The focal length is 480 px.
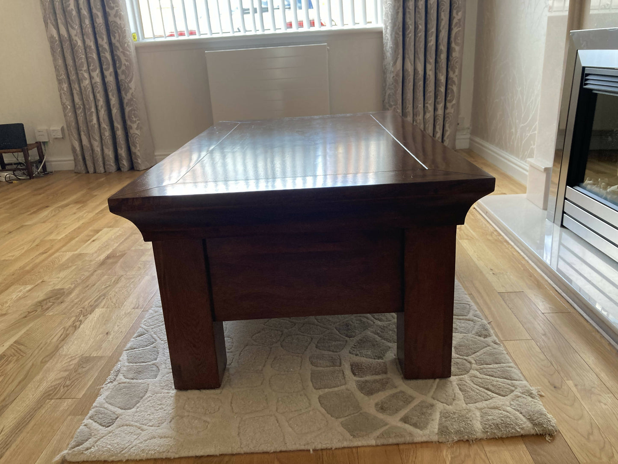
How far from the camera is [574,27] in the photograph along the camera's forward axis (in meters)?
1.83

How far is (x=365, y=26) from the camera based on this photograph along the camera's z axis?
131 inches

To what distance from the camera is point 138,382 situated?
1.15 meters

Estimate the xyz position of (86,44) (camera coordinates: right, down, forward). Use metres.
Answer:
(-1.47, -1.24, 3.20)

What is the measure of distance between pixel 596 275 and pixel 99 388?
55.7 inches

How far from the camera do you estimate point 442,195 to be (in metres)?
0.91

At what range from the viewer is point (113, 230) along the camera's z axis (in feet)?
7.52

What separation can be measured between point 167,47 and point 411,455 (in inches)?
127

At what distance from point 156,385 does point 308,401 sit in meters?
0.37

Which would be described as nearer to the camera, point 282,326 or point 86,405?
point 86,405

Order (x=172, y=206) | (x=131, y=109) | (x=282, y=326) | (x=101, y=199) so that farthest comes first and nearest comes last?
(x=131, y=109)
(x=101, y=199)
(x=282, y=326)
(x=172, y=206)

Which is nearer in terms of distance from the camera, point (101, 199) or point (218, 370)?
point (218, 370)

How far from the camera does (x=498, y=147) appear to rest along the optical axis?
9.88ft

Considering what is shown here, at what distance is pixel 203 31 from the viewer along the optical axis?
3441mm

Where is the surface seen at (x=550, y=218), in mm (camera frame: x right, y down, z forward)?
(961, -54, 1923)

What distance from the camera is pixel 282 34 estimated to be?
10.8 feet

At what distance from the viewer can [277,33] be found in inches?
130

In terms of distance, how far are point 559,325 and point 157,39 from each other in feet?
10.6

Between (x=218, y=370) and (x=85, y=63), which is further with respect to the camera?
(x=85, y=63)

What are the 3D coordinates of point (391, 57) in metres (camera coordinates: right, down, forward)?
(0.54, -1.14, 3.15)

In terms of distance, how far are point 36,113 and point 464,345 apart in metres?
3.52

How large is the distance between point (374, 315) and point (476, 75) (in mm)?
2577

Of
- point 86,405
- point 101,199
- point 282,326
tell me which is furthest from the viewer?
point 101,199
